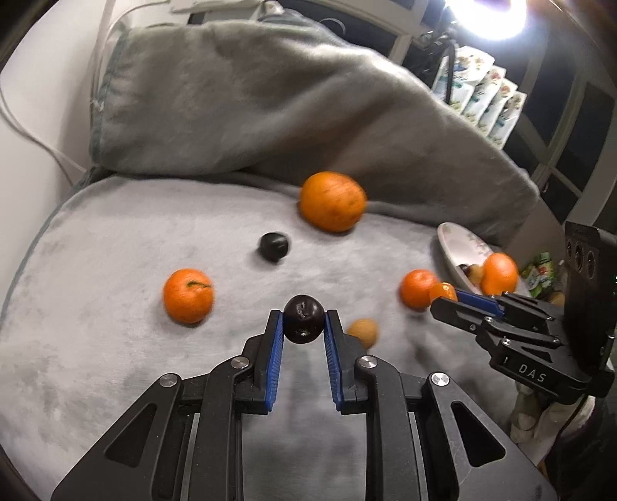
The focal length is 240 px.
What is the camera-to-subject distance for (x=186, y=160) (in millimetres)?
233

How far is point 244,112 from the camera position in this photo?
212mm

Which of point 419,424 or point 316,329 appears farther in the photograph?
point 316,329

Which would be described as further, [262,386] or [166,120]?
[166,120]

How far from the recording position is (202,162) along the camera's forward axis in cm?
23.8

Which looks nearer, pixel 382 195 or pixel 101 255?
pixel 101 255

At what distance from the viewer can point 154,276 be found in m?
0.159

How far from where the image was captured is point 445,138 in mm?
254

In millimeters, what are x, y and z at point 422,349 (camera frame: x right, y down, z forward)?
(109, 86, 187)

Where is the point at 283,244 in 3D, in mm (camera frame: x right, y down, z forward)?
(-18, -10, 199)

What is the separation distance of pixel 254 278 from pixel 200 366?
85mm

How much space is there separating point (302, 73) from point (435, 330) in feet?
0.963

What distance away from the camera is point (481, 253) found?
33.1cm

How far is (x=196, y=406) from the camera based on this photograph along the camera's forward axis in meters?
0.060

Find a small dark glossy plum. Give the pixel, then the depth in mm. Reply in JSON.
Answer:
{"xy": [304, 319], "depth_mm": 108}

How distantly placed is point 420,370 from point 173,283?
0.204 meters

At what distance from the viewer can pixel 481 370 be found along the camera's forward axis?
0.180 metres

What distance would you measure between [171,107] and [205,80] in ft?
0.153
